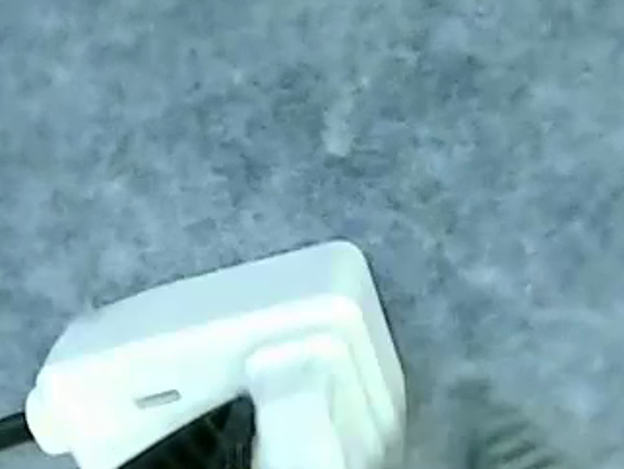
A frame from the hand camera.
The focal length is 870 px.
Q: I'd like the distance from the camera to the white two-prong plug at pixel <312, 427>. Give it in cm. Answer in a sentence.
A: The distance between the camera and the white two-prong plug at pixel <312, 427> comes out to 10.8 centimeters.
Q: I'm checking: the spot at pixel <483, 167> further than 30 centimeters from the camera?
A: nope
Q: Camera distance of the white outlet block at pixel <204, 349>? Give it in cm. Answer in a sentence.
A: In this image, the depth of the white outlet block at pixel <204, 349> is roughly 11.7 centimeters.
Q: Depth estimate for the spot at pixel <214, 458>, please. Give it in cm. Answer in a sentence.
A: In this image, the depth of the spot at pixel <214, 458> is roughly 11.1 centimeters.
Q: Distance of the spot at pixel <322, 272> from the lens? Give it in cm. Answer in a sentence.
A: Seen from the camera, the spot at pixel <322, 272> lies at a depth of 11.4 centimeters.
